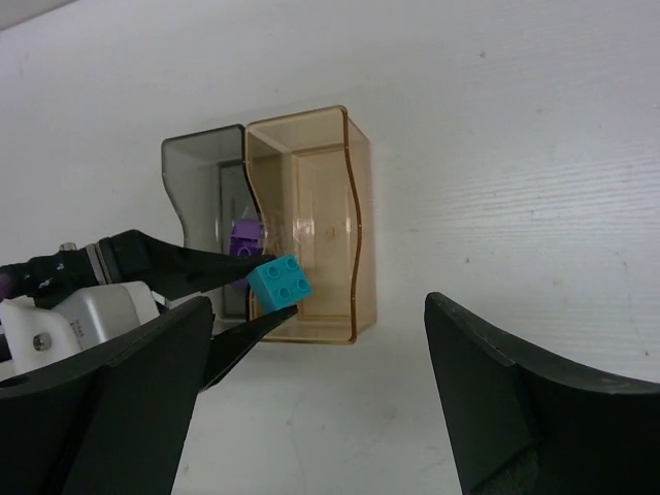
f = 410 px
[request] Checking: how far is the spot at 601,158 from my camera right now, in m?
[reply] 0.269m
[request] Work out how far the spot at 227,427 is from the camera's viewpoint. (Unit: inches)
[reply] 14.6in
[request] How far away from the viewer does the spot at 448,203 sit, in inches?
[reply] 12.0in
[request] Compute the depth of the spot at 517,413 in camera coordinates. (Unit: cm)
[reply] 7.5cm
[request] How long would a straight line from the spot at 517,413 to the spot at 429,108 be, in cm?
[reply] 27.8cm
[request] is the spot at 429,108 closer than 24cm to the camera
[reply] nope
